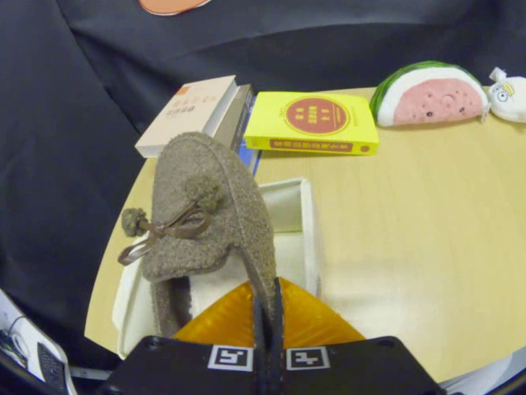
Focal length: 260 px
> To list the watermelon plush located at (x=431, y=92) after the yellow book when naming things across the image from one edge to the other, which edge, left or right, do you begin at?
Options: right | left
left
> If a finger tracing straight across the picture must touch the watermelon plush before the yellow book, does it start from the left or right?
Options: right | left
right
